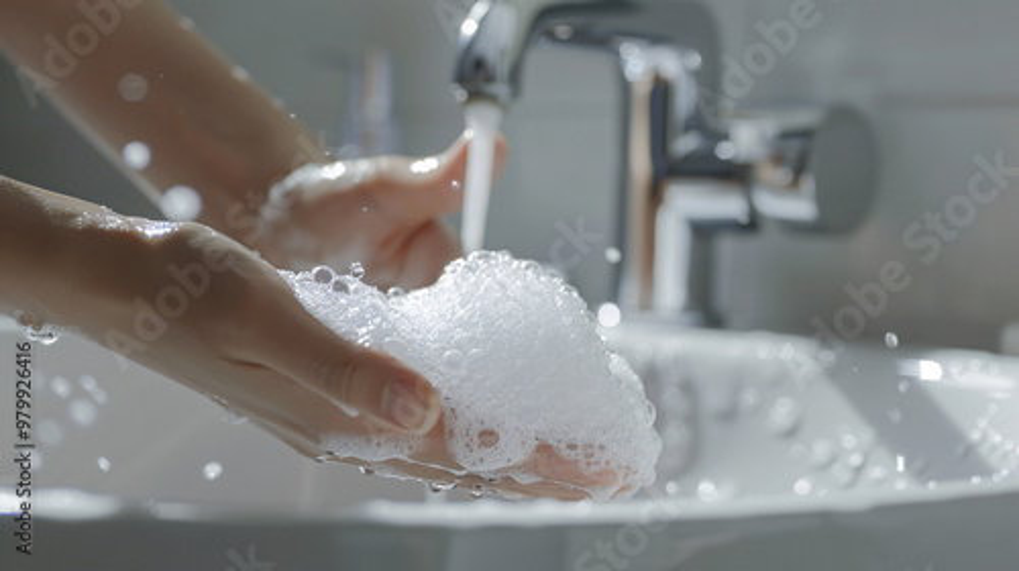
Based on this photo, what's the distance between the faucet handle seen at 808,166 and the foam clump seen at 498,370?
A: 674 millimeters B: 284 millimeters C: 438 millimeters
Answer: B: 284 millimeters
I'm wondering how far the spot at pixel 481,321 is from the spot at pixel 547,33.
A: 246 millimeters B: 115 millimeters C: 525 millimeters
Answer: A: 246 millimeters
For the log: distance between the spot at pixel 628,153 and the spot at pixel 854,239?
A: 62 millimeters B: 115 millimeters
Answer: B: 115 millimeters
